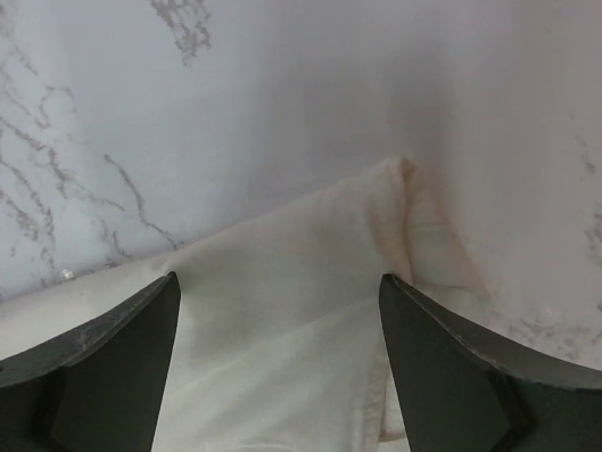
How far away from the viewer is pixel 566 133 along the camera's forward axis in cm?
14.3

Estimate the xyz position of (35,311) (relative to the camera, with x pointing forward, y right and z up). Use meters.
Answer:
(0.172, -0.106, -0.034)

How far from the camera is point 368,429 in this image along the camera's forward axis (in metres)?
0.16

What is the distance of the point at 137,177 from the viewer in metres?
0.16

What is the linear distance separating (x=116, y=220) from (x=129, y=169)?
2.0 centimetres

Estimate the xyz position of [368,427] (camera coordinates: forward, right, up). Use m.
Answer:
(0.164, 0.025, -0.074)

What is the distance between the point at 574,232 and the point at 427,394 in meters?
0.08

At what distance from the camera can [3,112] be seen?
0.16m

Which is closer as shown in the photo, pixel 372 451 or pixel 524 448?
pixel 524 448

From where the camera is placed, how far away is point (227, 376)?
0.17 metres

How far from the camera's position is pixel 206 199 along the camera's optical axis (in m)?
0.16

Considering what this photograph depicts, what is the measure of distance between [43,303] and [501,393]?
168 millimetres

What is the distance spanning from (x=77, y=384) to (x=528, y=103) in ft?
0.48

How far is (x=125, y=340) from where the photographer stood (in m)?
0.10

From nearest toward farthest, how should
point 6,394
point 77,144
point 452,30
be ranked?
point 6,394 < point 452,30 < point 77,144

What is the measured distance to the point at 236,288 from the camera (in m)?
0.16

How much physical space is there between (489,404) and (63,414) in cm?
7.0

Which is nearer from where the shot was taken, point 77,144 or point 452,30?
point 452,30

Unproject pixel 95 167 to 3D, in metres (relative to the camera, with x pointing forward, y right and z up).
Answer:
(0.163, -0.077, 0.022)

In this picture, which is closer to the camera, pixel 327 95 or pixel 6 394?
pixel 6 394

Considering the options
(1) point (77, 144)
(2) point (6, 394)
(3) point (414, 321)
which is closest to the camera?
(2) point (6, 394)

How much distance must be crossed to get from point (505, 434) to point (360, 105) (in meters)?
0.11

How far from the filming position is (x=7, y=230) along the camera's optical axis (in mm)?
172
